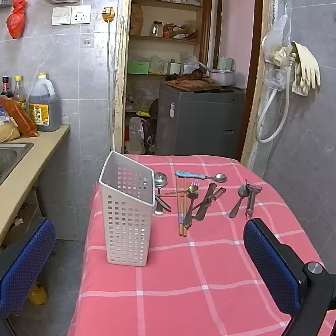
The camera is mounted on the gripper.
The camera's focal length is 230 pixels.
Prompt: How long is the white perforated utensil holder at (127, 215) in reality?
Response: Approximately 19.7 cm.

Prompt: For a 10 cm opening, is the white perforated utensil holder at (127, 215) narrow enough? Yes or no?
Response: Yes.

Prompt: Checking: how far is the white perforated utensil holder at (127, 215) from my camera right now?
Response: Approximately 31.2 cm.

Prompt: For my depth test, please say which of the pink checked table at (182, 304) and the grey cabinet at (197, 119) is the farther object.
Response: The grey cabinet.

